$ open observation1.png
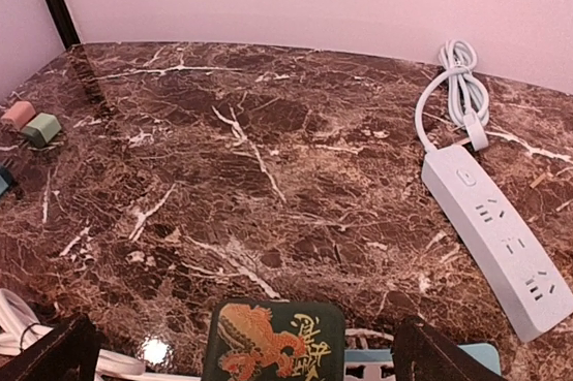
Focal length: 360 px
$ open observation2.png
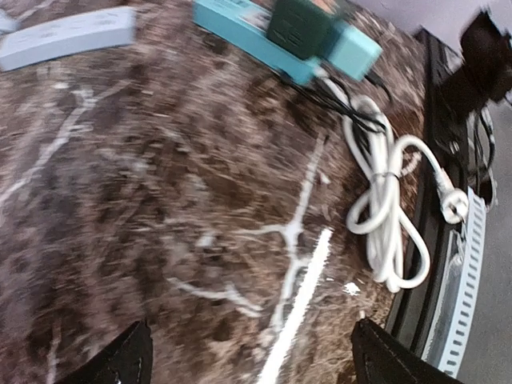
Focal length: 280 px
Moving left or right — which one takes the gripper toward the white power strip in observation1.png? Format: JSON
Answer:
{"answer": "right"}
